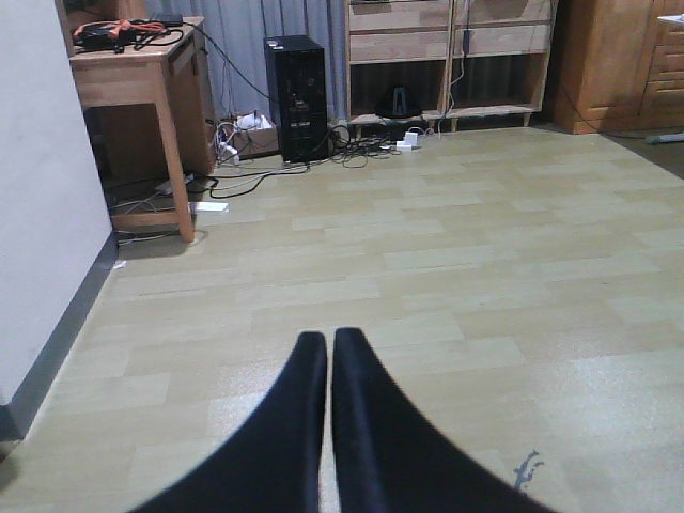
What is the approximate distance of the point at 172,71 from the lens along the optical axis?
1.978 meters

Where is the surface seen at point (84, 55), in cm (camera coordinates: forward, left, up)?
(180.1, 83.1, 60.6)

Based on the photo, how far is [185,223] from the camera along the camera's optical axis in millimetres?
2074

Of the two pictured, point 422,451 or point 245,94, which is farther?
point 245,94

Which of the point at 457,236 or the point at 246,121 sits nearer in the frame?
the point at 457,236

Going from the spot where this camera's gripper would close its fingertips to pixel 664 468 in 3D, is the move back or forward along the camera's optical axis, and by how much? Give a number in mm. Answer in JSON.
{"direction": "forward", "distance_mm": 1001}

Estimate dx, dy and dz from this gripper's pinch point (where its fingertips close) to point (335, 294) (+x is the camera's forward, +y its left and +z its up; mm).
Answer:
(1619, -13, -169)

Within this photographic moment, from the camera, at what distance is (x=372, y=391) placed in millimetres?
90

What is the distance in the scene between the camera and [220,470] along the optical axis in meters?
0.068

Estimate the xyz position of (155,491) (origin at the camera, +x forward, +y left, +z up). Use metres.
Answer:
(1.129, 0.371, -0.544)

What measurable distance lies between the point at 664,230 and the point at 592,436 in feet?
3.902

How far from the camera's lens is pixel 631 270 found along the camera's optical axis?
5.926 ft

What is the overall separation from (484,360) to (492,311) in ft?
0.765

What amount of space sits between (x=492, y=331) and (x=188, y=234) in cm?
120.1

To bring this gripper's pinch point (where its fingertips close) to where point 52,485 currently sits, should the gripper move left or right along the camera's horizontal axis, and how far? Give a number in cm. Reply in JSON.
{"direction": "left", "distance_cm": 60.2}

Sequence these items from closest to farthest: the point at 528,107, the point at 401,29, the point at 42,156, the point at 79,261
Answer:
the point at 42,156 → the point at 79,261 → the point at 401,29 → the point at 528,107

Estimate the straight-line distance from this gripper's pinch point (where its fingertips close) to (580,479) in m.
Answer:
1.214

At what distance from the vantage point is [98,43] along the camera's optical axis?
1.867m

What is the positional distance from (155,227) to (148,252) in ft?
0.682

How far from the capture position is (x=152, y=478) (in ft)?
3.800

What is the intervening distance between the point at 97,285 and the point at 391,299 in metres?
0.989

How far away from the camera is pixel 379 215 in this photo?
7.388ft

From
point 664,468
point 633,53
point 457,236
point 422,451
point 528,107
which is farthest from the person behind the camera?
point 528,107

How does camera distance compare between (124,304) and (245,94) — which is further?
(245,94)

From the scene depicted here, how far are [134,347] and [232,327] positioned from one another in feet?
0.932

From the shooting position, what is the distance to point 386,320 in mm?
1609

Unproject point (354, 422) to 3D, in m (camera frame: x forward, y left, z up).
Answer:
(0.082, -0.004, -0.029)
